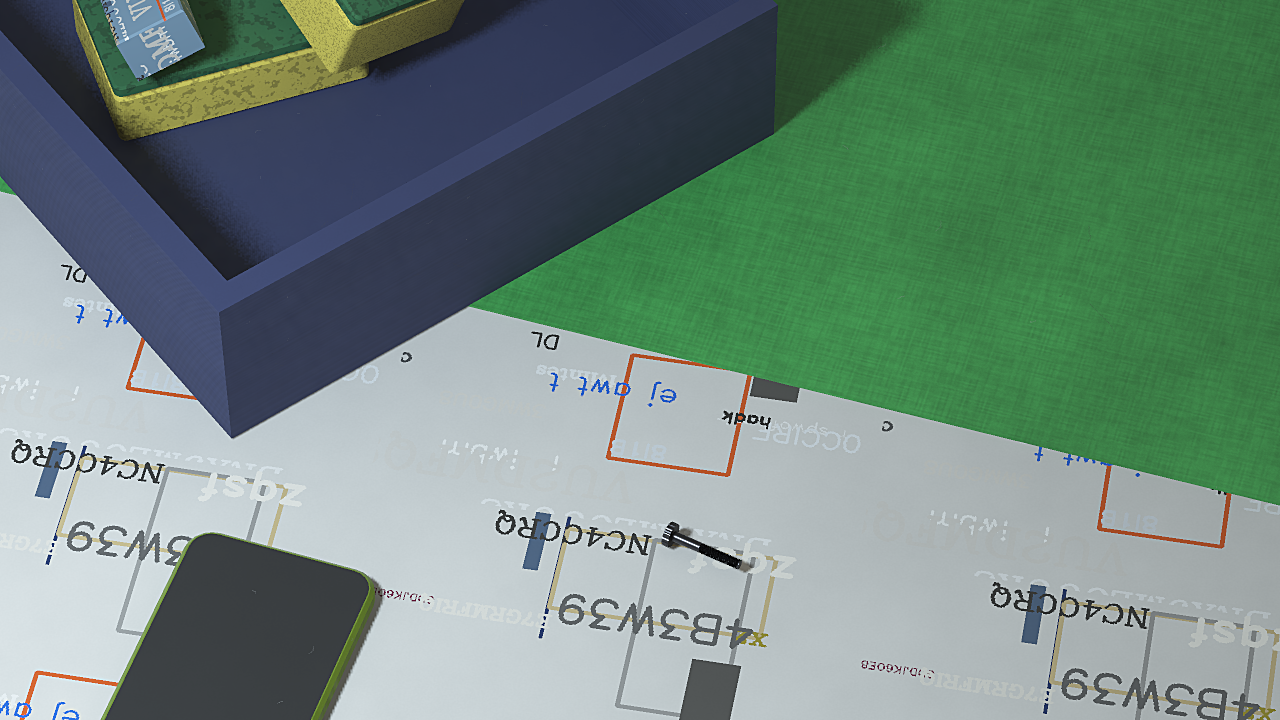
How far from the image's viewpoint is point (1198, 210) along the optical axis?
1.985 metres

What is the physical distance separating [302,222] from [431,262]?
80 millimetres

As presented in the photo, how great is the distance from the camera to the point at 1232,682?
1842mm

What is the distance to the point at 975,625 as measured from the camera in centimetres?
185.8

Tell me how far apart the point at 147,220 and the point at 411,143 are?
0.156m

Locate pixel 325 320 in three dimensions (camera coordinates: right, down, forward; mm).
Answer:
(-119, -15, 1900)

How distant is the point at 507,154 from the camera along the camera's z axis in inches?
74.95

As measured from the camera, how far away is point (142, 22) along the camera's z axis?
195.0cm

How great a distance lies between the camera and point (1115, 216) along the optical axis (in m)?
1.983

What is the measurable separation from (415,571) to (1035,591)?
0.231 meters

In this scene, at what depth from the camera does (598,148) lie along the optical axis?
1939 millimetres

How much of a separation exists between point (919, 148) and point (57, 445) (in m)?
0.365

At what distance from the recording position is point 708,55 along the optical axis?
1.945 meters

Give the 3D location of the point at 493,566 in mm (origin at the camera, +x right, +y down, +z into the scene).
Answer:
(-55, 77, 1875)

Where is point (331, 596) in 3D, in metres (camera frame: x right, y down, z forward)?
(-0.114, 0.087, 1.856)

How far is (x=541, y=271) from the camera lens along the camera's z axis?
6.446ft

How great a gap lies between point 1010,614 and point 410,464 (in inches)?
9.24

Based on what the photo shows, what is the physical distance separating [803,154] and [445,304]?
16.4 cm
